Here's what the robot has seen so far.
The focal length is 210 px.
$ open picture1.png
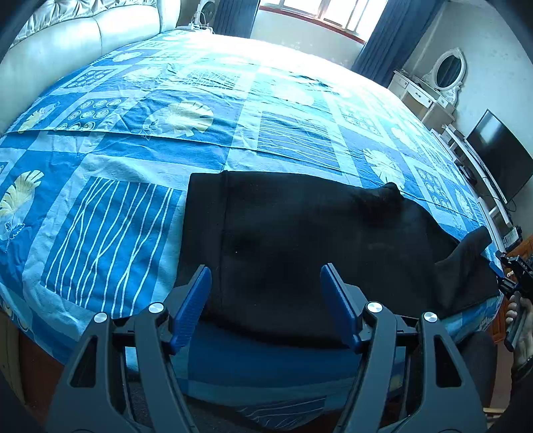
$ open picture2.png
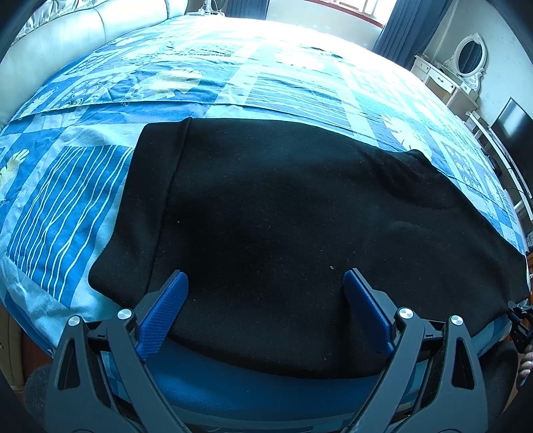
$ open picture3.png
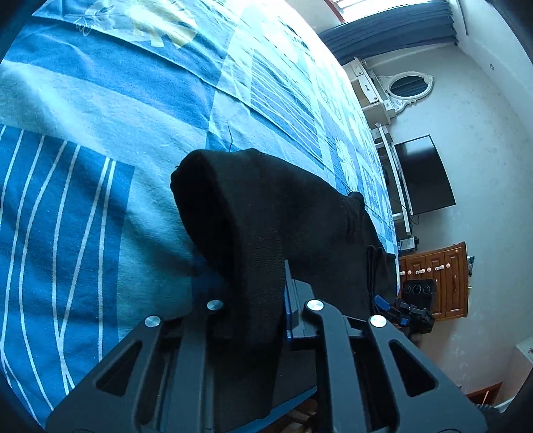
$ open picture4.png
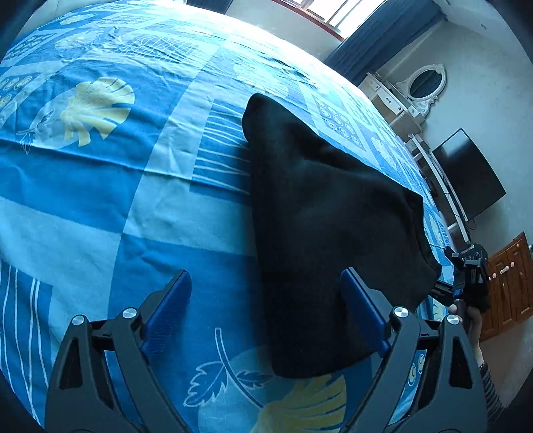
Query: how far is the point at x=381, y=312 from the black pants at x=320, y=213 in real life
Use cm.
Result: About 10.1 cm
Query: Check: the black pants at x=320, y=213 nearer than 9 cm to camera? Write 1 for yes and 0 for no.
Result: 0
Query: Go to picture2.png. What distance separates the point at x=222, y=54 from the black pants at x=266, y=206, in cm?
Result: About 44.5 cm
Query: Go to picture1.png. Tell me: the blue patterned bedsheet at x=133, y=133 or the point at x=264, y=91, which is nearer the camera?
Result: The blue patterned bedsheet at x=133, y=133
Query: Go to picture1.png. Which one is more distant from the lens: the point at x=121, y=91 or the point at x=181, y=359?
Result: The point at x=121, y=91
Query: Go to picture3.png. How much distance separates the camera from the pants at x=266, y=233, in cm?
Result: About 9.2 cm
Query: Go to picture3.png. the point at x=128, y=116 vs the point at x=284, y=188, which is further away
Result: The point at x=284, y=188
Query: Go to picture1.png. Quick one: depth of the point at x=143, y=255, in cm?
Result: About 17.3 cm
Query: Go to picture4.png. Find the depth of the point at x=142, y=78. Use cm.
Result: About 19.5 cm
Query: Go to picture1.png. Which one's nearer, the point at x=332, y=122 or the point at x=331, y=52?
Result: The point at x=332, y=122
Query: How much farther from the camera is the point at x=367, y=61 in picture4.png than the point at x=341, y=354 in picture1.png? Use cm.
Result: 197.9 cm
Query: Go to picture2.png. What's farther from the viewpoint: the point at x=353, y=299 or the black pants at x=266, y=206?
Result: The black pants at x=266, y=206
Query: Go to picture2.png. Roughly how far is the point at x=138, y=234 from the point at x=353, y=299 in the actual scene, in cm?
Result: About 13.2 cm
